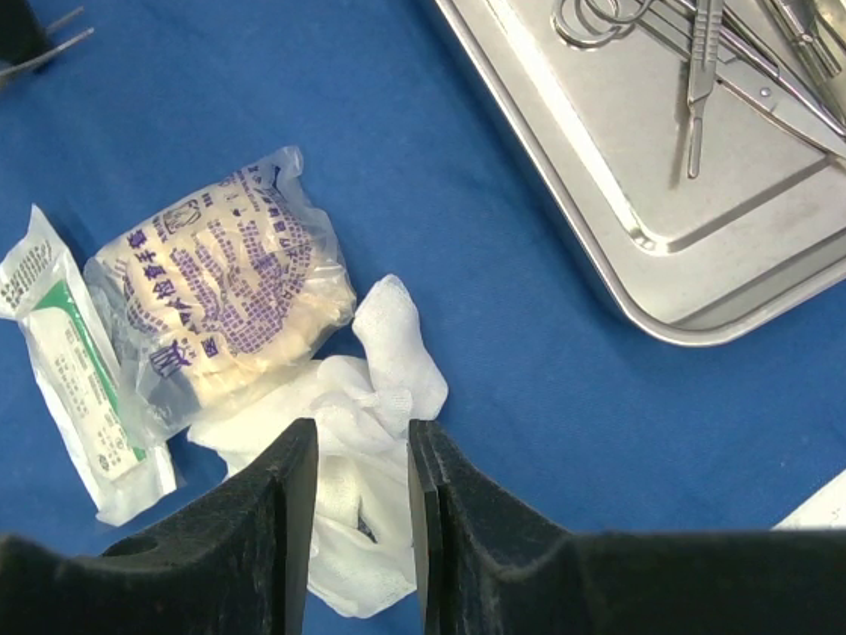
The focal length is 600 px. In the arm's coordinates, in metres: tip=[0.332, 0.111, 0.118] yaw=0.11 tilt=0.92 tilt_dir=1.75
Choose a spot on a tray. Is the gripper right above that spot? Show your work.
Tray: at (704, 259)
Going straight down, the gripper lands at: (376, 419)
Offset right in the image ≈ 0.127 m
Offset up in the image ≈ 0.060 m
Image right, in the arm's axes = (cos(yaw), sin(yaw)) = (cos(0.11), sin(0.11)) = (0.994, 0.110)
Image up, in the arm's axes = (-sin(yaw), cos(yaw)) = (-0.110, 0.994)
Move = offset right × image right + offset up × image up = 0.127 × (0.994, 0.110) + 0.060 × (-0.110, 0.994) = (0.120, 0.074) m
New position = tip + move = (0.332, 0.111) + (0.120, 0.074) = (0.452, 0.185) m
Distance to move = √(0.120² + 0.074²) = 0.141 m
Lined up (within 0.02 m)? 0.141 ≥ 0.02, so no
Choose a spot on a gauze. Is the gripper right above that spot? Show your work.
Gauze: at (35, 289)
Going straight down, the gripper lands at: (376, 419)
Offset right in the image ≈ -0.148 m
Offset up in the image ≈ 0.051 m
Image right, in the arm's axes = (cos(yaw), sin(yaw)) = (cos(0.11), sin(0.11)) = (0.994, 0.110)
Image up, in the arm's axes = (-sin(yaw), cos(yaw)) = (-0.110, 0.994)
Move = offset right × image right + offset up × image up = -0.148 × (0.994, 0.110) + 0.051 × (-0.110, 0.994) = (-0.153, 0.034) m
New position = tip + move = (0.332, 0.111) + (-0.153, 0.034) = (0.179, 0.145) m
Distance to move = √((-0.153)² + 0.034²) = 0.157 m
Lined up (within 0.02 m)? 0.157 ≥ 0.02, so no
